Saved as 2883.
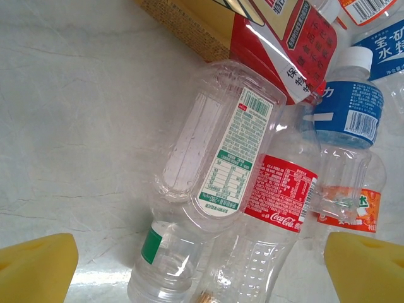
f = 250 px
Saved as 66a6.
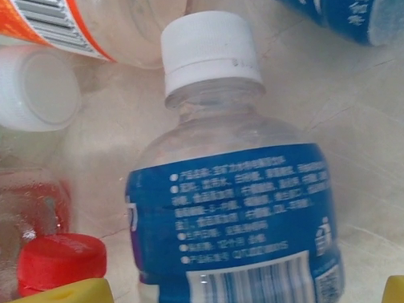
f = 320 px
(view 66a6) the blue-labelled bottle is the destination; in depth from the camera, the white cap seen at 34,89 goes closer
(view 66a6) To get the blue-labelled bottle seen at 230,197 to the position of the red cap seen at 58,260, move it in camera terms 2.4 inches left, 1.0 inches down and 1.3 inches forward.
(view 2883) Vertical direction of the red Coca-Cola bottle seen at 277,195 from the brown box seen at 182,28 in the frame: down
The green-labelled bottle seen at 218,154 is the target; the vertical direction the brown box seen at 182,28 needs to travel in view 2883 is down.
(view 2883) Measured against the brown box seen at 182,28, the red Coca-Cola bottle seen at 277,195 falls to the right in the image.
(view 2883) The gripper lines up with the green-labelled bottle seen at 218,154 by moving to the right.
